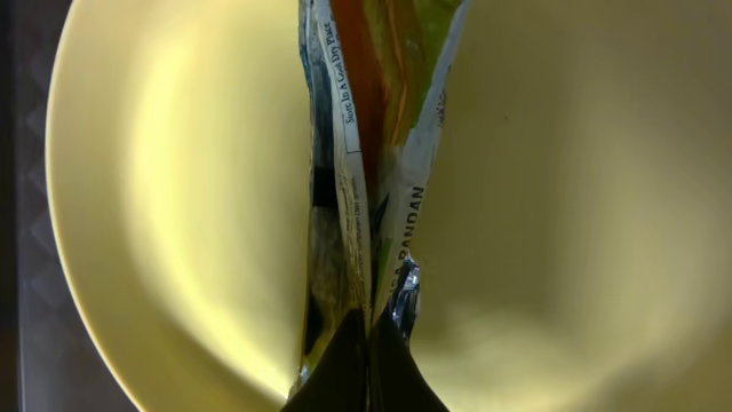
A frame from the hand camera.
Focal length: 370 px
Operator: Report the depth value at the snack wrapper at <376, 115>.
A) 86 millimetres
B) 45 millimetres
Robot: A) 86 millimetres
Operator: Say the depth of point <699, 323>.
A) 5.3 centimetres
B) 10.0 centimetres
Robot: B) 10.0 centimetres
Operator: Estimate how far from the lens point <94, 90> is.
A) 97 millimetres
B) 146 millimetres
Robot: A) 97 millimetres
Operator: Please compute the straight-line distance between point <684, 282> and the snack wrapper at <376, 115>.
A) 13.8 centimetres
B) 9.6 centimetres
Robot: B) 9.6 centimetres
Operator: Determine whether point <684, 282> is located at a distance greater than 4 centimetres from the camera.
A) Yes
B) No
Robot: A) Yes
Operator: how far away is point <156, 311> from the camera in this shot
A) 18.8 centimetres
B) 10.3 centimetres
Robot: B) 10.3 centimetres
